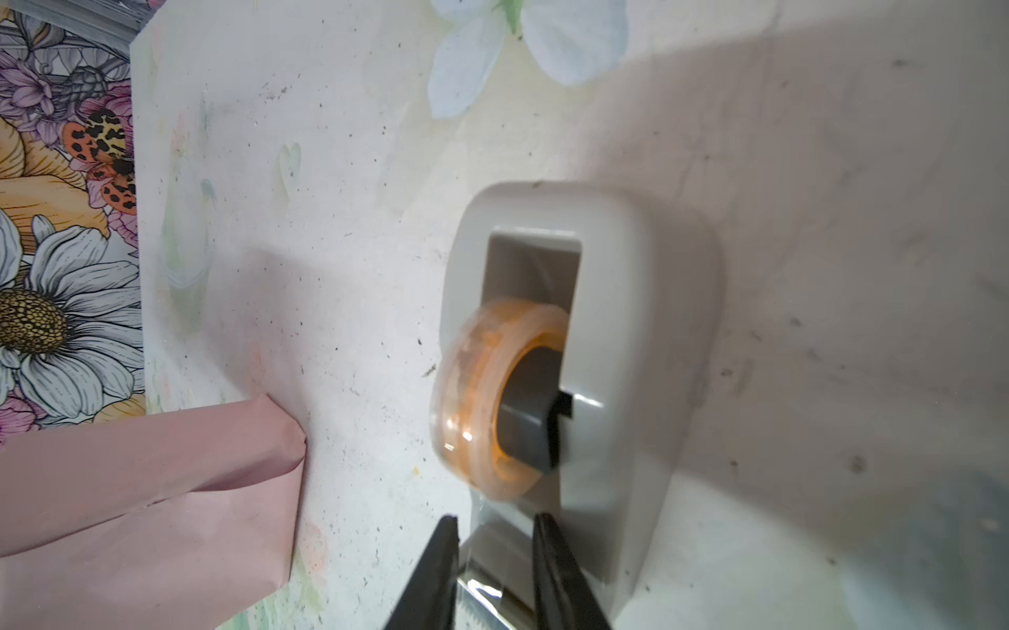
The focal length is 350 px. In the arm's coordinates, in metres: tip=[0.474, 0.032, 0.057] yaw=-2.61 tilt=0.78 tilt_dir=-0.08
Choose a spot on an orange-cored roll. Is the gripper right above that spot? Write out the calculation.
Orange-cored roll: pixel (492, 397)
Going straight down, the gripper lands at: (512, 519)
Offset right in the picture ≈ 0.014 m, after correcting for the viewing angle (in raw pixels, the point is left of the landing spot)
Offset up in the picture ≈ 0.039 m
Picture right, in the arm's axes = (cos(yaw), sin(yaw)) = (cos(-2.61), sin(-2.61)) = (-0.862, -0.507)
Picture up, in the arm's axes = (-sin(yaw), cos(yaw)) = (0.507, -0.862)
Move = offset right * picture right + offset up * picture up = 0.014 * (-0.862, -0.507) + 0.039 * (0.507, -0.862) = (0.008, -0.041) m
New position = tip + move = (0.474, 0.032) + (0.008, -0.041) = (0.482, -0.009) m
Distance to move = sqrt(0.008^2 + (-0.041)^2) = 0.042 m
Lined up (within 0.02 m)? 0.042 >= 0.02, so no
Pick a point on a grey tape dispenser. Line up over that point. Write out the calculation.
Grey tape dispenser: pixel (629, 326)
Going straight down, the gripper lands at: (512, 519)
Offset right in the picture ≈ 0.038 m
Offset up in the picture ≈ 0.053 m
Picture right, in the arm's axes = (cos(yaw), sin(yaw)) = (cos(-2.61), sin(-2.61)) = (-0.862, -0.507)
Picture up, in the arm's axes = (-sin(yaw), cos(yaw)) = (0.507, -0.862)
Move = offset right * picture right + offset up * picture up = 0.038 * (-0.862, -0.507) + 0.053 * (0.507, -0.862) = (-0.006, -0.065) m
New position = tip + move = (0.474, 0.032) + (-0.006, -0.065) = (0.468, -0.033) m
Distance to move = sqrt((-0.006)^2 + (-0.065)^2) = 0.065 m
Lined up to begin with (within 0.02 m)? 0.065 >= 0.02, so no
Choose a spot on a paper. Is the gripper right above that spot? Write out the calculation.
Paper: pixel (137, 492)
Going straight down, the gripper lands at: (512, 519)
Offset right in the picture ≈ -0.207 m
Offset up in the picture ≈ -0.033 m, after correcting for the viewing angle (in raw pixels, the point is above the landing spot)
Picture right, in the arm's axes = (cos(yaw), sin(yaw)) = (cos(-2.61), sin(-2.61)) = (-0.862, -0.507)
Picture up, in the arm's axes = (-sin(yaw), cos(yaw)) = (0.507, -0.862)
Move = offset right * picture right + offset up * picture up = -0.207 * (-0.862, -0.507) + (-0.033) * (0.507, -0.862) = (0.162, 0.133) m
New position = tip + move = (0.474, 0.032) + (0.162, 0.133) = (0.636, 0.165) m
Distance to move = sqrt(0.162^2 + 0.133^2) = 0.210 m
Lined up (within 0.02 m)? 0.210 >= 0.02, so no
